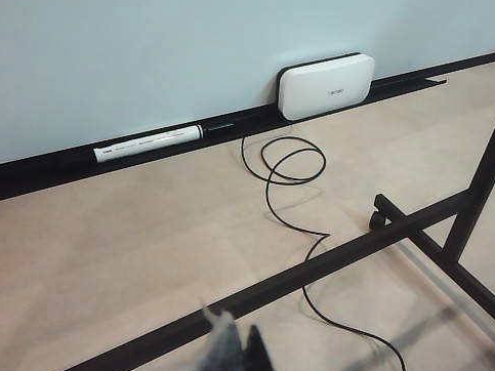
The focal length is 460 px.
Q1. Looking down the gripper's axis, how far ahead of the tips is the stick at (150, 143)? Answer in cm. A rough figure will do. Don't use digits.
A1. thirty-five centimetres

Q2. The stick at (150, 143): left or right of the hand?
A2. left

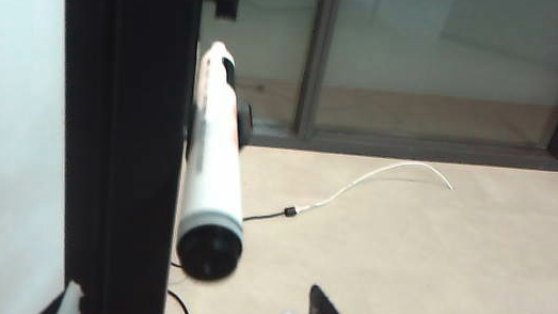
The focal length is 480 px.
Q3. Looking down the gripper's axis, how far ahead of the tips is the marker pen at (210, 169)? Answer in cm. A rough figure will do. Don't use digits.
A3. three centimetres

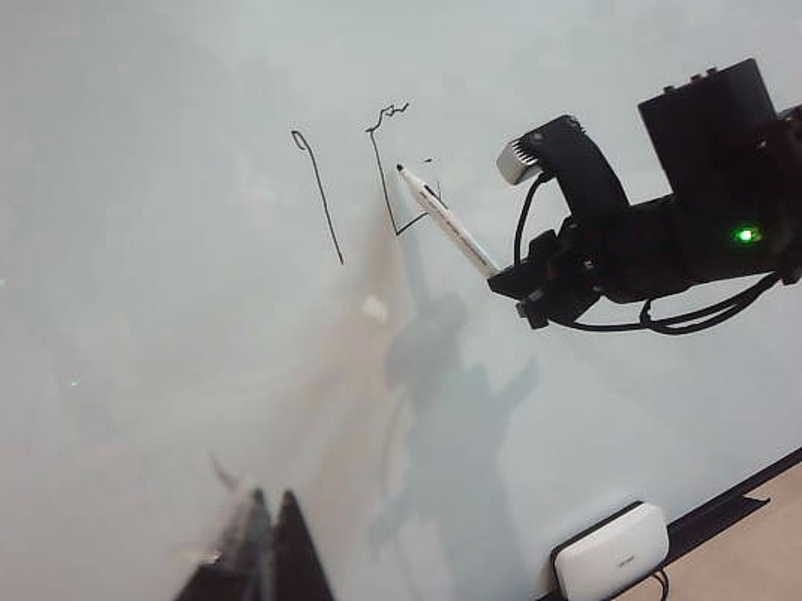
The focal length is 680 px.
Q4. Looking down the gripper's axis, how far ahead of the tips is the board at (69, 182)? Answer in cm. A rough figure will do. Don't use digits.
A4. thirty-eight centimetres

